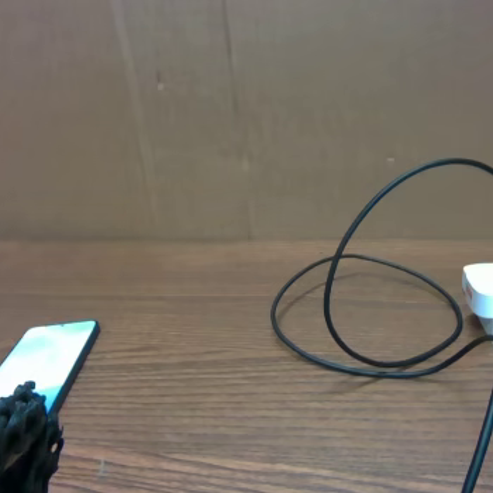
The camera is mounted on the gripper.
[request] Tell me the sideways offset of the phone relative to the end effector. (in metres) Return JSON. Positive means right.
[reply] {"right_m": -0.227}
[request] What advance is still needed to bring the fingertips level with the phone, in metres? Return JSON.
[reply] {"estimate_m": 0.272}
